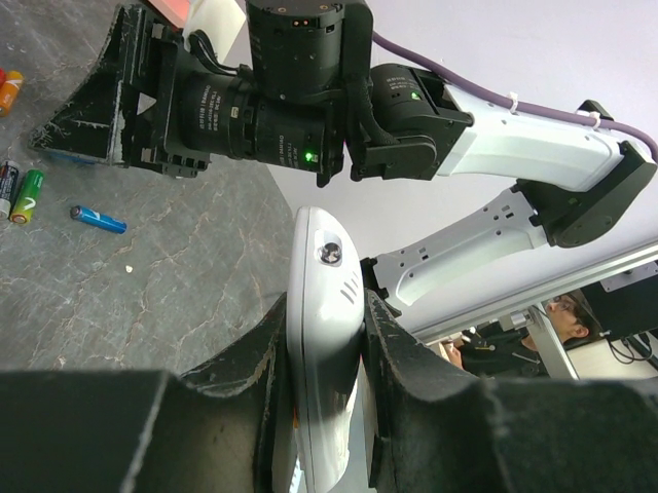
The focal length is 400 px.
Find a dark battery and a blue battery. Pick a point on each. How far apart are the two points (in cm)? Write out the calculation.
Dark battery: pixel (7, 169), depth ≈ 25.7 cm
Blue battery: pixel (83, 215), depth ≈ 30.0 cm
Difference in the image plane ≈ 3.4 cm
Depth difference = 30.0 - 25.7 = 4.3 cm
Straight-line distance = √(difference in the image plane² + depth difference²) = √(3.4² + 4.3²) = 5.5 cm
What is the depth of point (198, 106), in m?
0.268
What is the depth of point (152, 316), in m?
0.334
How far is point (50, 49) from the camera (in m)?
0.353
